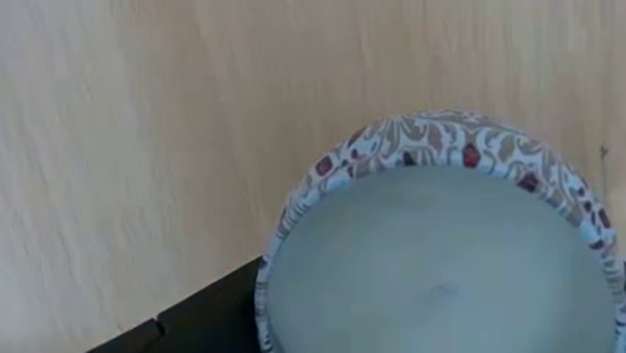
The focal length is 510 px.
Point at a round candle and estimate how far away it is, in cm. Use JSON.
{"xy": [444, 307], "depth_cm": 9.3}
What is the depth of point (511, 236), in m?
0.087
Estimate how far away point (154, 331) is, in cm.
7.0
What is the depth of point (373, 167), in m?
0.081
